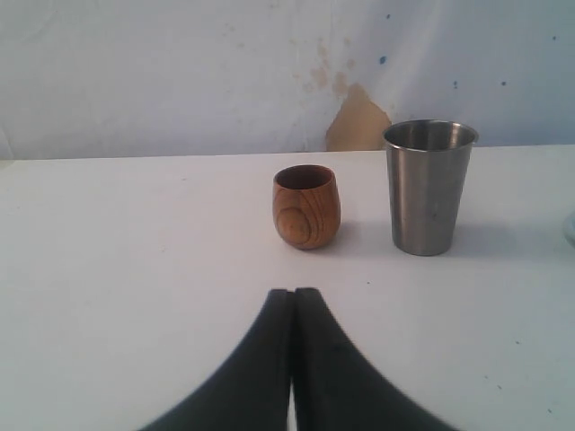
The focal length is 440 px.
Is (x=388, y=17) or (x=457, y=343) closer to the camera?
(x=457, y=343)

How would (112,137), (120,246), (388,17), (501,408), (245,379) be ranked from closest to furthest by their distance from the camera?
1. (245,379)
2. (501,408)
3. (120,246)
4. (388,17)
5. (112,137)

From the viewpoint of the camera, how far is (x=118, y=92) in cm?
75.4

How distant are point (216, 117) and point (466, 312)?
524 millimetres

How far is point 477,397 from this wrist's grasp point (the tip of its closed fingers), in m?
0.24

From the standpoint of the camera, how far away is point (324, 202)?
43.4 cm

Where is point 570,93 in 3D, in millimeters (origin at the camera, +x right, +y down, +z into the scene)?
(428, -153, 670)

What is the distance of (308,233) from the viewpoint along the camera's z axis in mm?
443

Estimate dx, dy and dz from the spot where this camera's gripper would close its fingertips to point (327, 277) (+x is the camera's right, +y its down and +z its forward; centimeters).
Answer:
(3.8, 4.6, 30.5)

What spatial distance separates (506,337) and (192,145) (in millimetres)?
592

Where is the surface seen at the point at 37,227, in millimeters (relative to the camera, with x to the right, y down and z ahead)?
(-310, 40, 558)

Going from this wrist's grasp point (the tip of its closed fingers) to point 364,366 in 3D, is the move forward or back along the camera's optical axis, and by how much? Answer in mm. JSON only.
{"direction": "back", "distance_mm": 42}

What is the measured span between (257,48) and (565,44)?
17.60 inches

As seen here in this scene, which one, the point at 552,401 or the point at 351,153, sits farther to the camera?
the point at 351,153

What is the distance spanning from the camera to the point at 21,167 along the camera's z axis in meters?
0.77

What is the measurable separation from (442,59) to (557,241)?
1.105ft

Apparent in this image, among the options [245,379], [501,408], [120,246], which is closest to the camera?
[245,379]

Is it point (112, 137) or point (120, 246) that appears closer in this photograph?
point (120, 246)

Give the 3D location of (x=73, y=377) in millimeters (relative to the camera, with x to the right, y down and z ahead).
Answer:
(-160, 137, 337)

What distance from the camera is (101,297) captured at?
42.1cm

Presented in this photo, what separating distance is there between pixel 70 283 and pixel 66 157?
0.46m

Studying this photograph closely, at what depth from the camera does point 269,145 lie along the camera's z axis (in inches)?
30.42

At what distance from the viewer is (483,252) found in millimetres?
442

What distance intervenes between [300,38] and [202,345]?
0.49 m

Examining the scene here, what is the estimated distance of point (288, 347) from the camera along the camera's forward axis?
0.295ft

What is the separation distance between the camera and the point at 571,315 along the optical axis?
1.171 ft

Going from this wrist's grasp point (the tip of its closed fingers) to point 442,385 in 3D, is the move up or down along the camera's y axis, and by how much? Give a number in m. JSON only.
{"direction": "down", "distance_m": 0.099}
